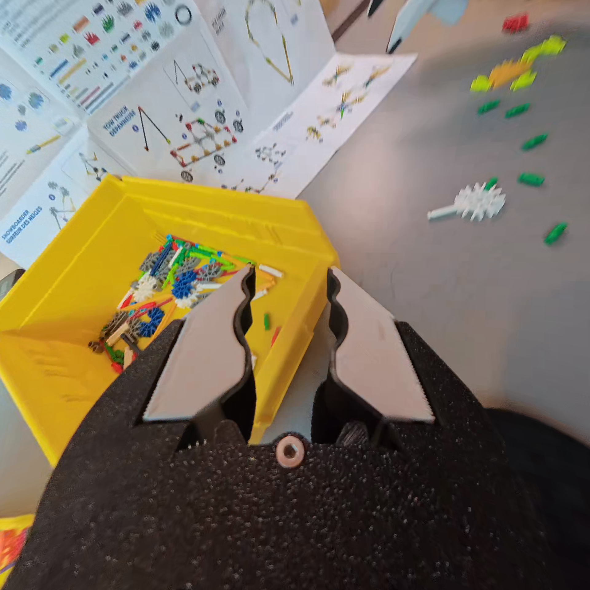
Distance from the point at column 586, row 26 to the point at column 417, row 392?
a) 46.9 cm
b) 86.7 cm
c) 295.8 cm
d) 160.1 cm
a
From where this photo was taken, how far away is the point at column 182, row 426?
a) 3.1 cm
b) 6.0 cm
b
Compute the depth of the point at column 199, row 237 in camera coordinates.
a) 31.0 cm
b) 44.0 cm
a
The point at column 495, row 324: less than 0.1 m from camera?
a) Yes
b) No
b
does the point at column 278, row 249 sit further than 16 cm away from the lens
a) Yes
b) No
a
